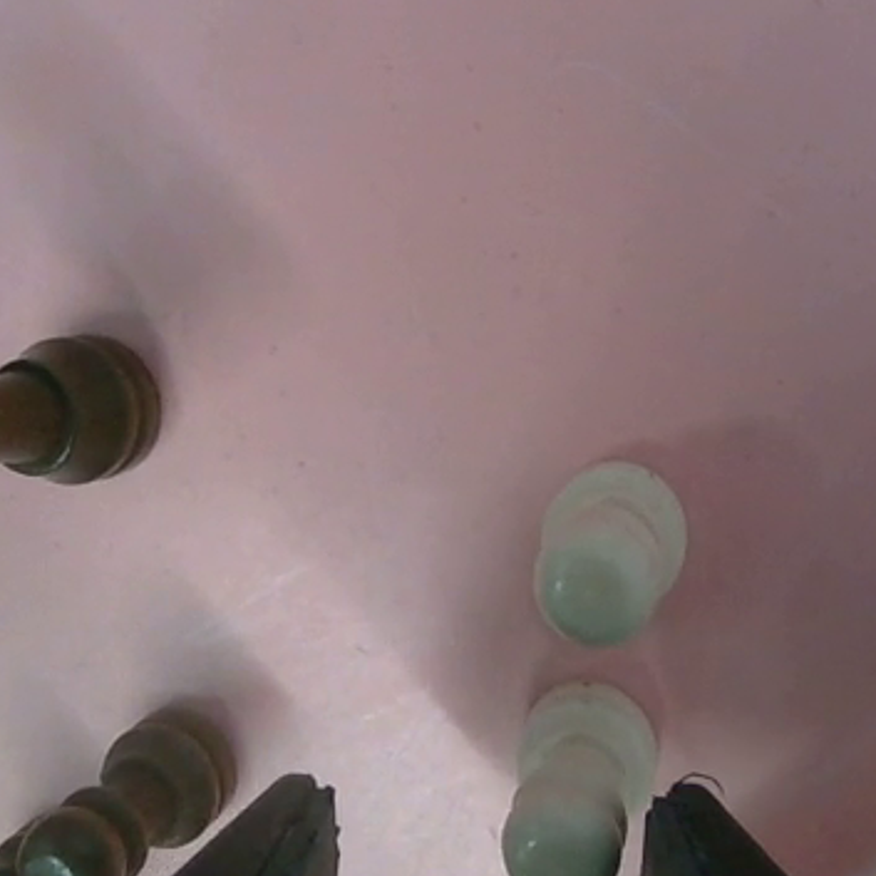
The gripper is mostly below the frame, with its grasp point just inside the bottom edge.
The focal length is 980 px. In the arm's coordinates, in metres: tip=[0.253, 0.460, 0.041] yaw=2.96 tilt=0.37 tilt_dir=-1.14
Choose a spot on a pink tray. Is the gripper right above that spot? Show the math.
Pink tray: pixel (859, 217)
Going straight down, the gripper lands at: (498, 834)
Gap right in the picture ≈ 0.033 m
Gap up in the picture ≈ 0.061 m
Picture right, in the arm's axes = (cos(yaw), sin(yaw)) = (cos(2.96), sin(2.96)) = (-0.984, 0.181)
Picture up, in the arm's axes = (-sin(yaw), cos(yaw)) = (-0.181, -0.984)
Move = gap right * picture right + gap up * picture up = 0.033 * (-0.984, 0.181) + 0.061 * (-0.181, -0.984) = (-0.044, -0.054) m
Target = tip + move = (0.253, 0.460) + (-0.044, -0.054) = (0.209, 0.406) m
Distance to move = sqrt((-0.044)^2 + (-0.054)^2) = 0.070 m
Lined up (within 0.02 m)? 0.070 >= 0.02, so no
